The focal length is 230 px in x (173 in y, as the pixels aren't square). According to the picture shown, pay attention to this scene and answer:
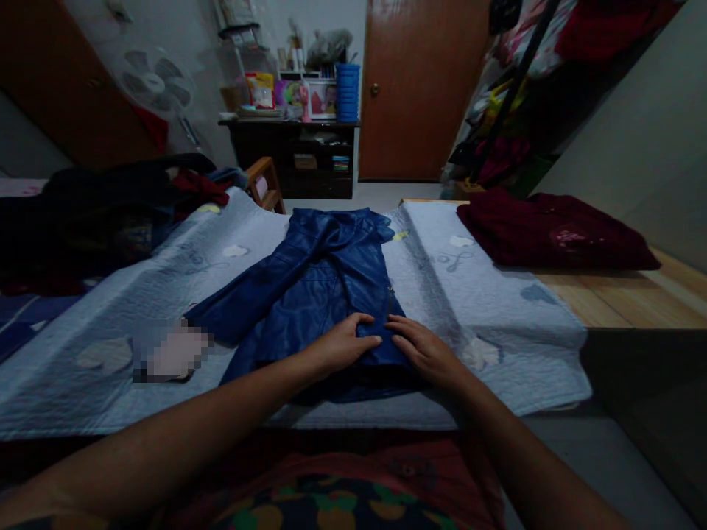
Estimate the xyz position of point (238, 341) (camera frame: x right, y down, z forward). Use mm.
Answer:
(-191, 169, 381)

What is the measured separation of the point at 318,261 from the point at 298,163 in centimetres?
162.2

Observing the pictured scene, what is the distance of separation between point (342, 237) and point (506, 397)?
1.655 ft

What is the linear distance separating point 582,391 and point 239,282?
2.035 ft

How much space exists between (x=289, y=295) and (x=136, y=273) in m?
0.251

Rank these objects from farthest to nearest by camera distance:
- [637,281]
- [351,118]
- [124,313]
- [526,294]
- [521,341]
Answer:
[351,118], [637,281], [526,294], [521,341], [124,313]

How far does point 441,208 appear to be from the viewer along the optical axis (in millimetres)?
729

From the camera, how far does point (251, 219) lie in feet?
2.349

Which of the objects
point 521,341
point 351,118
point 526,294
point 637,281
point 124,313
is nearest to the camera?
point 124,313

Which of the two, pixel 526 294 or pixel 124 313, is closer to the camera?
pixel 124 313

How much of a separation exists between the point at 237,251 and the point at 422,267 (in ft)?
1.573

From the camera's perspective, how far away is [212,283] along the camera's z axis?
0.509 metres

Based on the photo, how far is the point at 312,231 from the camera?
19.35 inches

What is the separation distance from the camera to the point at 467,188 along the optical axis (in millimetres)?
1112

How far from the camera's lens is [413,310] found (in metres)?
0.466

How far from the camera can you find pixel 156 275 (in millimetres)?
396

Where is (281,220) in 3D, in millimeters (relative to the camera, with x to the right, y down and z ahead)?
(-231, -192, 732)

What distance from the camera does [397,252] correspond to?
0.624m

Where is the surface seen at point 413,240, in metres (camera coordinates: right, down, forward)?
(0.161, -0.087, 0.619)

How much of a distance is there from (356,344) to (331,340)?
33mm

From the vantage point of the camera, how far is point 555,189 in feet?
2.641

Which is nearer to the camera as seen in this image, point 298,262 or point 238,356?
point 238,356
